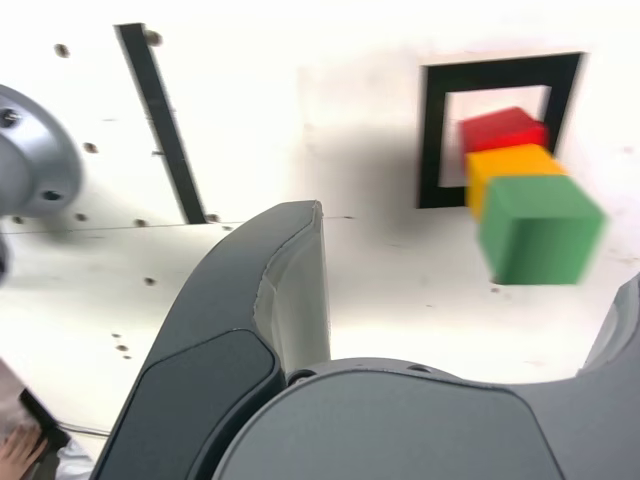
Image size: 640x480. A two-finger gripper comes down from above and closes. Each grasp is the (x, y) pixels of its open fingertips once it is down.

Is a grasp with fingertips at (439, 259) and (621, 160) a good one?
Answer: Yes

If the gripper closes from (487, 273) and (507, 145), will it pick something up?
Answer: Yes

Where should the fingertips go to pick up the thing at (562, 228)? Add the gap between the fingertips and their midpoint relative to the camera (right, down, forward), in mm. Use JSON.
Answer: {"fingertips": [[487, 270], [590, 154]], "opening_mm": 72, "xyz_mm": [105, -11, 188]}

